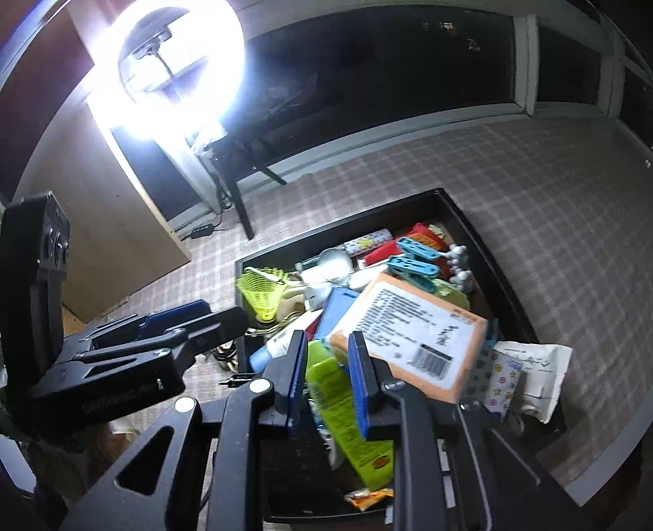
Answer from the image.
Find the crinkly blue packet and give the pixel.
This photo doesn't show any crinkly blue packet.

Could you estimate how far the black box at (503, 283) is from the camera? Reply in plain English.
23.1 cm from the camera.

